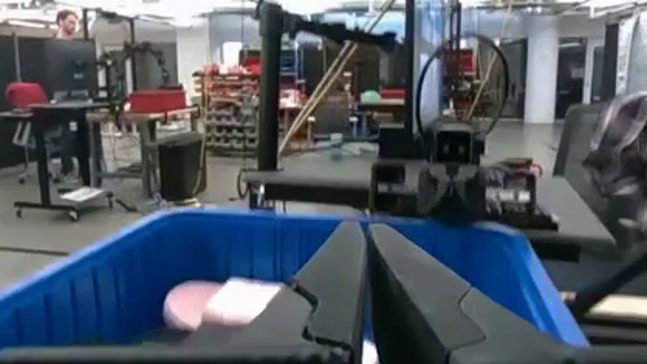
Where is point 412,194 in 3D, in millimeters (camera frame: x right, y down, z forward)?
(108, 14, 611)

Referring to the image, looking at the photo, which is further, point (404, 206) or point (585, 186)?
point (585, 186)

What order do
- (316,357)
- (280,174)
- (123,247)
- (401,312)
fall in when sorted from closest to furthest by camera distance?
(316,357) → (401,312) → (123,247) → (280,174)

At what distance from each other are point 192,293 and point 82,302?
0.487 ft

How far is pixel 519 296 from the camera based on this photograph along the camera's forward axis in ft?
1.456

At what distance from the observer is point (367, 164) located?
1.253 metres

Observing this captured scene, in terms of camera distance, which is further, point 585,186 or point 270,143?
point 585,186

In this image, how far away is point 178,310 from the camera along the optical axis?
1.886ft

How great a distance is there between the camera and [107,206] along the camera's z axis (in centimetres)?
441.2

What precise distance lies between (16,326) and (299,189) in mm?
745

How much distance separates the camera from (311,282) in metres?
0.076

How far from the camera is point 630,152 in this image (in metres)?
1.781

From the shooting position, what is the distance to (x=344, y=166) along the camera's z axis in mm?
1234

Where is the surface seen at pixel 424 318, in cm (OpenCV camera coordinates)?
(1.3, 1.8, 6.7)

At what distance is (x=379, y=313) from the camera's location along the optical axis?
92mm

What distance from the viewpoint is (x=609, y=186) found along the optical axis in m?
1.828

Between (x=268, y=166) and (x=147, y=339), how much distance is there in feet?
2.189

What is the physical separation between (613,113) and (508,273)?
5.393ft

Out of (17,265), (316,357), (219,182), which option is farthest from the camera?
(219,182)

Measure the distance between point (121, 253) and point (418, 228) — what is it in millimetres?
327

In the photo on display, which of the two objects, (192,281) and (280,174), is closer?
(192,281)

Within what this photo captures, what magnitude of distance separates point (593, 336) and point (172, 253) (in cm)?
55.9

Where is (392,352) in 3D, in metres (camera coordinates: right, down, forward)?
(0.011, 0.028, 0.084)
